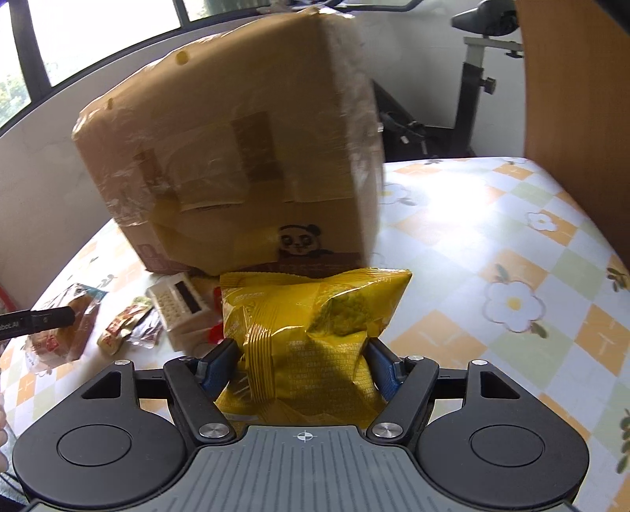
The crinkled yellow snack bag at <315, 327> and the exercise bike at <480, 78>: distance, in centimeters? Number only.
91.6
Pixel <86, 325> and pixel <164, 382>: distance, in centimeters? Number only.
21.9
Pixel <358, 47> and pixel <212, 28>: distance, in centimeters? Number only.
118.8
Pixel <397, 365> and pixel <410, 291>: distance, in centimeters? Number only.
16.2
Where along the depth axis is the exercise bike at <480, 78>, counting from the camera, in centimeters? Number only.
60.4
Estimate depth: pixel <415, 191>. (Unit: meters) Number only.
0.367
